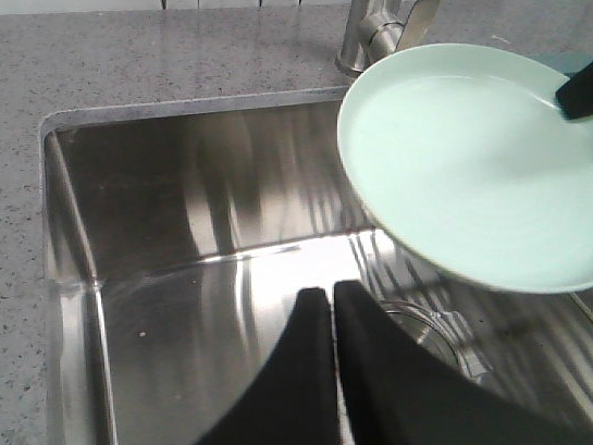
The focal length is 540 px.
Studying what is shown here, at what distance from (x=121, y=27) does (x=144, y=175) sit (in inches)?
6.03

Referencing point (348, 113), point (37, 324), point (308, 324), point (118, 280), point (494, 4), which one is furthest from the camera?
point (494, 4)

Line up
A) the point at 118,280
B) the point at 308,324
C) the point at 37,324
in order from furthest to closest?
the point at 118,280, the point at 37,324, the point at 308,324

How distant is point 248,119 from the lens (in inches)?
17.50

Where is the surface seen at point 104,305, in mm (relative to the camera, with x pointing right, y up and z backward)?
(-151, -65, -425)

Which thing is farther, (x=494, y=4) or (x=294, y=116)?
(x=494, y=4)

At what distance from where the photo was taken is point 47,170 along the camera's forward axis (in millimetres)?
353

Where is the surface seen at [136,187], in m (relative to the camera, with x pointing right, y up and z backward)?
(-0.135, 0.029, -0.448)

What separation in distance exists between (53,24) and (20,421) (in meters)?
0.368

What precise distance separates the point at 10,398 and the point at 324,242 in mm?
356

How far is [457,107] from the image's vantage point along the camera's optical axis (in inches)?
13.23

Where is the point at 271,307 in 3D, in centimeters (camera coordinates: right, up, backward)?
(-2.3, -7.9, -50.4)

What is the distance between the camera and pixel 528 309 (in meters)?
0.560

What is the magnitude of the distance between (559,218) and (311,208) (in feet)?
0.938

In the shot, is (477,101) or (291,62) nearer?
(477,101)

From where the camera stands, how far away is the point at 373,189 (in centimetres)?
30.5

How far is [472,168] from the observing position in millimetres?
319

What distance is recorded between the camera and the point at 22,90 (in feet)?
1.326

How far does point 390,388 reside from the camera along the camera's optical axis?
73 millimetres

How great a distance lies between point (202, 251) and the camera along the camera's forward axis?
50.6cm

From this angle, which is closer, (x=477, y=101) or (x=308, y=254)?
(x=477, y=101)

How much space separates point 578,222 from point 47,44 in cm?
42.9

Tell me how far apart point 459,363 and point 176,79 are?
391 mm
